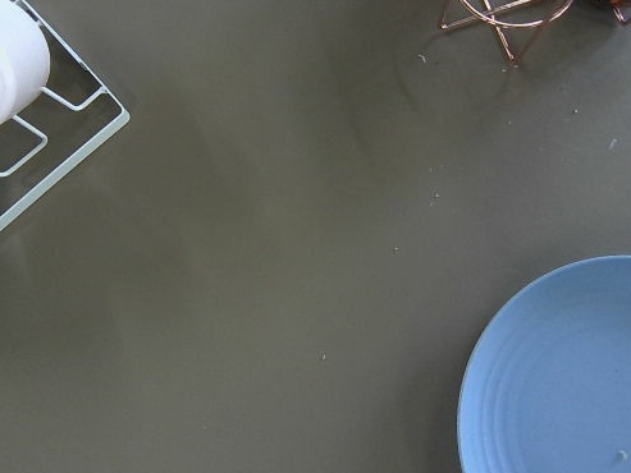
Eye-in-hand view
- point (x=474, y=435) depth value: 16 inches
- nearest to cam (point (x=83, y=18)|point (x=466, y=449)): point (x=466, y=449)
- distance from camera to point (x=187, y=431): 16 inches
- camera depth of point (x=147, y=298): 17 inches
